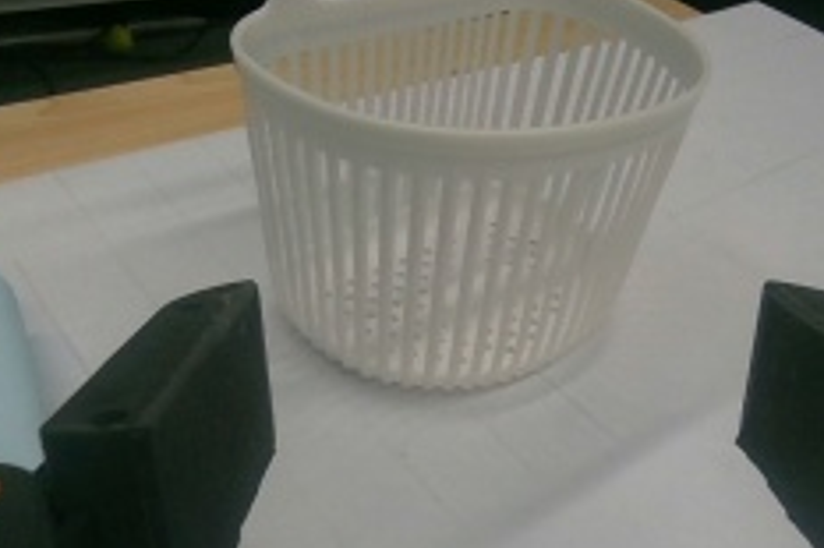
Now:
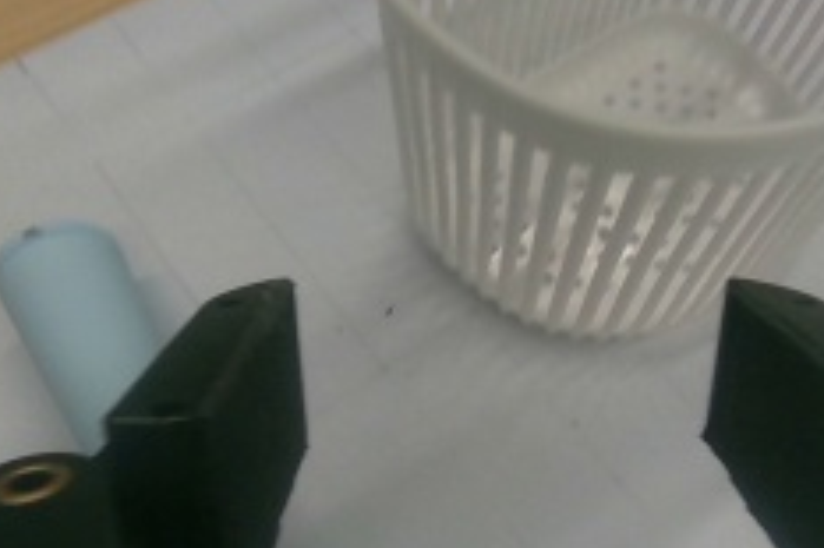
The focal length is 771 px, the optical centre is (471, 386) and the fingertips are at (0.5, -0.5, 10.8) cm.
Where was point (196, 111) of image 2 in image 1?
[109, 231]
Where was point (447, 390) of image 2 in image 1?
[291, 430]
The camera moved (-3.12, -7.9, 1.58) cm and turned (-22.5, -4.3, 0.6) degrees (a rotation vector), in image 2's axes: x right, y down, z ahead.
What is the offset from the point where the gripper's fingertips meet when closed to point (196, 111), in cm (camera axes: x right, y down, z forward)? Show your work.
Same point in image 1: (109, 231)
Lens distortion: small
Corrected for the turn = (109, 231) rotated by (22.5, 4.3, -0.6) degrees = (119, -114)
Disparity in y = -114 − 111 = -225 px
Pixels from centre = -114 − 386 = -500 px
Depth = (focal length × move down − pixels from centre × move ahead) / disparity = (771 × (-7.9) − (-500) × 1.58) / (-225) = (-6090.9 − (-790)) / (-225) = -5300.9 / (-225) = 23.6 cm
Right of the camera = (x − centre x) × depth / focal length = (196 − 471) × 23.6 / 771 = -8.4 cm
Down from the camera = (y − centre y) × depth / focal length = (111 − 386) × 23.6 / 771 = -8.4 cm
Offset = (right, down, depth) − fingertips = (-8.4, -8.4, 23.6) − (0.5, -0.5, 10.8) = (-8.9, -7.9, 12.8) cm
Between the fingers? no
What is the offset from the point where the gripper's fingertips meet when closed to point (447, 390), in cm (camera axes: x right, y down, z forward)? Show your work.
Same point in image 1: (291, 430)
Lens distortion: small
Corrected for the turn = (291, 430) rotated by (22.5, 4.3, -0.6) degrees = (342, 120)
Disparity in y = 120 − 390 = -270 px
Pixels from centre = 120 − 386 = -266 px
Depth = (focal length × move down − pixels from centre × move ahead) / disparity = (771 × (-7.9) − (-266) × 1.58) / (-270) = (-6090.9 − (-420.28)) / (-270) = -5670.62 / (-270) = 21.0 cm
Right of the camera = (x − centre x) × depth / focal length = (447 − 471) × 21.0 / 771 = -0.7 cm
Down from the camera = (y − centre y) × depth / focal length = (390 − 386) × 21.0 / 771 = 0.1 cm
Offset = (right, down, depth) − fingertips = (-0.7, 0.1, 21.0) − (0.5, -0.5, 10.8) = (-1.2, 0.6, 10.2) cm
Between the fingers? no
